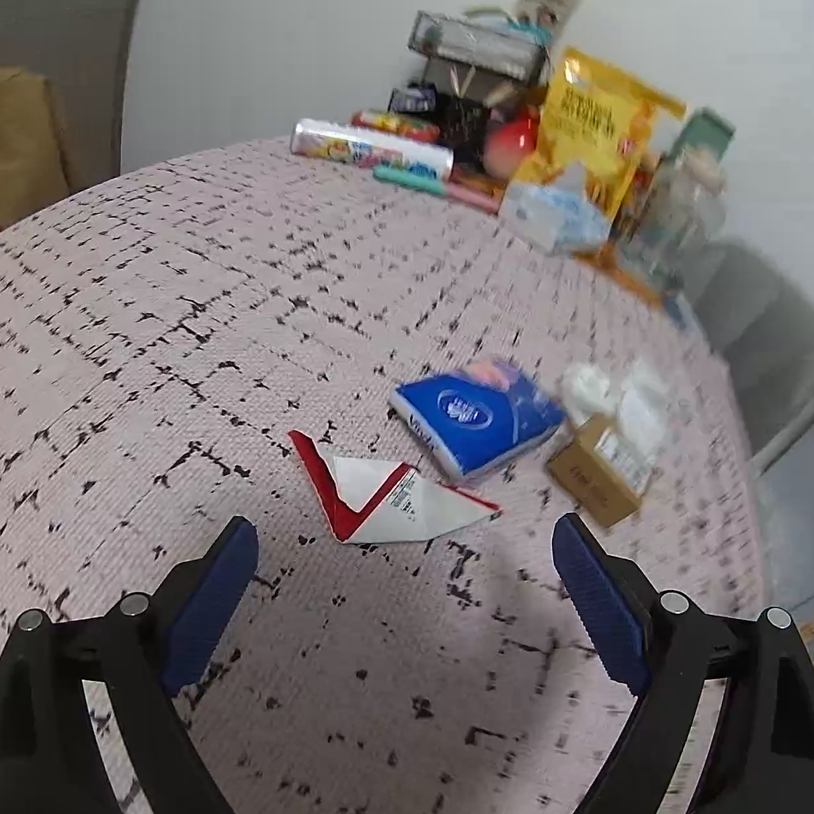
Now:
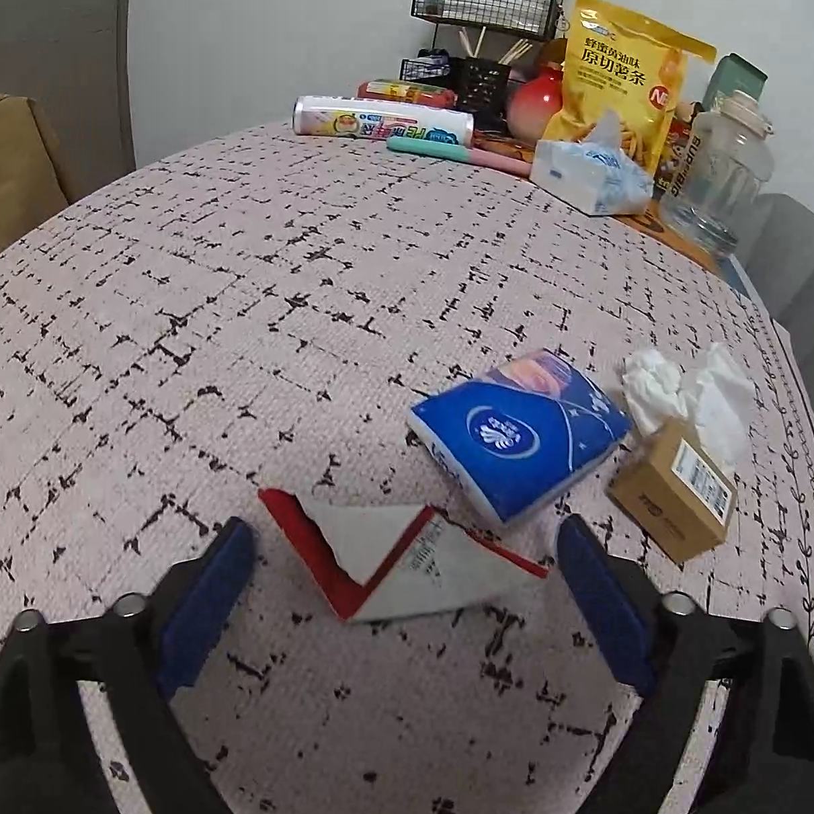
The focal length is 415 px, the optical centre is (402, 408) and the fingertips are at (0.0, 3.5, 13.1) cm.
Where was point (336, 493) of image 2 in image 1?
[334, 448]
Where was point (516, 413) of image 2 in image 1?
[474, 398]
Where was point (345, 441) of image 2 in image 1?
[340, 412]
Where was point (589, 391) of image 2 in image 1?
[532, 389]
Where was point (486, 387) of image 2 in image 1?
[452, 379]
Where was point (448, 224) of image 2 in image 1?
[424, 250]
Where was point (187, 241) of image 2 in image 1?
[200, 240]
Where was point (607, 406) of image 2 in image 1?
[546, 401]
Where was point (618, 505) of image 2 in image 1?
[555, 477]
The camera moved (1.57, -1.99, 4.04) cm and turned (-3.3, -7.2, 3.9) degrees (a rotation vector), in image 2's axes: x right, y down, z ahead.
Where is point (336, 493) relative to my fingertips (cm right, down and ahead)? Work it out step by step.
Same point in image 1: (334, 448)
Lens distortion: small
Corrected for the turn = (334, 448) rotated by (3.3, 7.2, -3.9) degrees = (389, 426)
Shift in y = 426 - 493 = -67 px
Pixels from centre = 426 - 408 = 18 px
Depth = (focal length * move down - pixels from centre * move ahead) / shift = (415 * (-1.99) - 18 * 4.04) / (-67) = (-825.85 - 72.72) / (-67) = -898.57 / (-67) = 13.4 cm
Right of the camera = (x - centre x) * depth / focal length = (336 - 402) * 13.4 / 415 = -2.1 cm
Down from the camera = (y - centre y) * depth / focal length = (493 - 408) * 13.4 / 415 = 2.7 cm
Offset = (right, down, depth) - fingertips = (-2.1, 2.7, 13.4) - (0.0, 3.5, 13.1) = (-2.1, -0.8, 0.3) cm
Between the fingers? maybe
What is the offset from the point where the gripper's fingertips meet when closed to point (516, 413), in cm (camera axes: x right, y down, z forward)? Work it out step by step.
Same point in image 1: (474, 398)
Lens distortion: small
Corrected for the turn = (474, 398) rotated by (3.3, 7.2, -3.9) degrees = (528, 366)
Shift in y = 366 - 413 = -47 px
Pixels from centre = 366 - 408 = -42 px
Depth = (focal length * move down - pixels from centre * move ahead) / shift = (415 * (-1.99) - (-42) * 4.04) / (-47) = (-825.85 - (-169.68)) / (-47) = -656.17 / (-47) = 14.0 cm
Right of the camera ~ 4.0 cm
Down from the camera ~ 0.2 cm
Offset = (right, down, depth) - fingertips = (4.0, 0.2, 14.0) - (0.0, 3.5, 13.1) = (4.0, -3.3, 0.9) cm
Between the fingers? no
